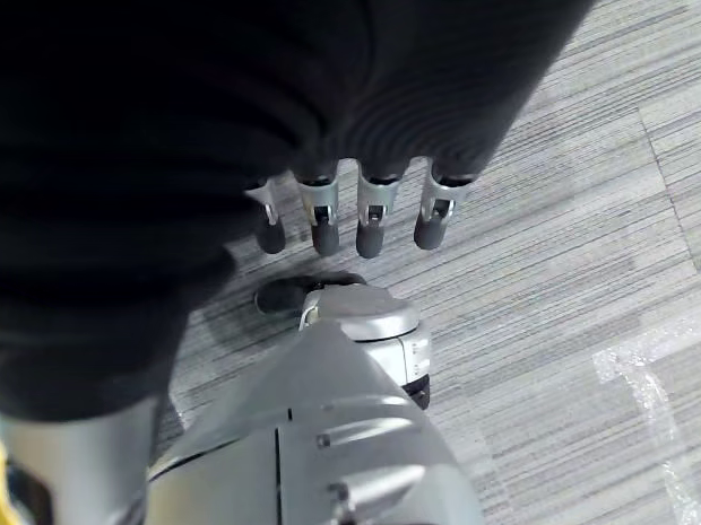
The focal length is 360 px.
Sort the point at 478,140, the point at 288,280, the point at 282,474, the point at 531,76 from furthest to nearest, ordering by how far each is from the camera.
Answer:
the point at 288,280, the point at 282,474, the point at 478,140, the point at 531,76

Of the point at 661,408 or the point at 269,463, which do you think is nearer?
the point at 269,463

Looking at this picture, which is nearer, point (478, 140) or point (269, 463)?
point (478, 140)

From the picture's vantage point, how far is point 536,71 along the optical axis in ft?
0.237

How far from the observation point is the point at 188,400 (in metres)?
0.564

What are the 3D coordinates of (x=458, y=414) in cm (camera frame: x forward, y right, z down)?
(57.6, 17.3, 24.6)

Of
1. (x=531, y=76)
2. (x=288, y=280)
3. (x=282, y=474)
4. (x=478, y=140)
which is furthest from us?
(x=288, y=280)

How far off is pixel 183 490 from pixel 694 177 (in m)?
0.815

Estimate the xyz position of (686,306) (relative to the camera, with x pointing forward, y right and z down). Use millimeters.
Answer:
(612, 551, 73)

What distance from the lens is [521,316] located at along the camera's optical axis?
60.1 centimetres

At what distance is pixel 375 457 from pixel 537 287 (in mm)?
528

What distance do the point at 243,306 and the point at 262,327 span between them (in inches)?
1.82

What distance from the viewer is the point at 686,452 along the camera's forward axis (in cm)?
60.4

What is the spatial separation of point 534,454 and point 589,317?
24.0 cm

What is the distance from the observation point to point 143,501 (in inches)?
4.25

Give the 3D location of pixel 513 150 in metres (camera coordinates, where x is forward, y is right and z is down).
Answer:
(0.594, 0.257, -0.176)

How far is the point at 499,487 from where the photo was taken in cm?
57.8

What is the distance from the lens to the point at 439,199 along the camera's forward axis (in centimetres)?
16.3

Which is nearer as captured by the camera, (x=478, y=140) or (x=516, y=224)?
(x=478, y=140)

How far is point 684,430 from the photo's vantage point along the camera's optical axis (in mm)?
605

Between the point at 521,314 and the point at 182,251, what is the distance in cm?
62.9

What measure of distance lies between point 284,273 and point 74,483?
1.523 ft

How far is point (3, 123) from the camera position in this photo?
64mm
